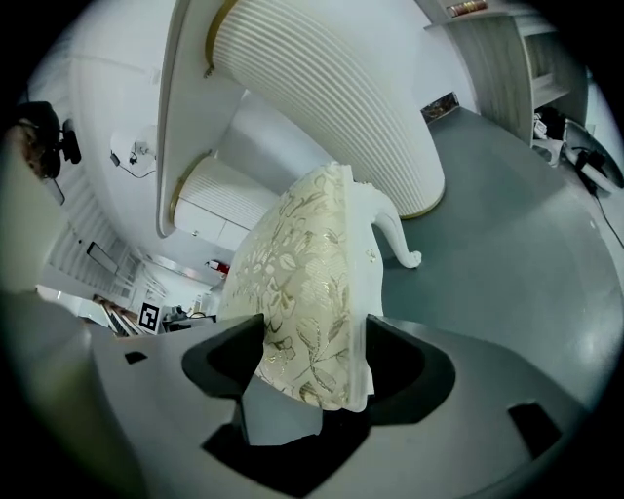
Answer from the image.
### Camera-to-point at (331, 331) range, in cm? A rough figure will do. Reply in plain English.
It's 8 centimeters away.

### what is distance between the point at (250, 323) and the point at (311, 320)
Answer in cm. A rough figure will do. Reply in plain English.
Looks like 4 centimeters.

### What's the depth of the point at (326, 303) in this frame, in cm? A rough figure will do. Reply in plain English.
That's 9 centimeters.

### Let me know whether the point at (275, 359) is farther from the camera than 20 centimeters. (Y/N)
N.

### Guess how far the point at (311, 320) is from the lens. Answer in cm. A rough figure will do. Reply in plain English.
The depth is 9 centimeters.

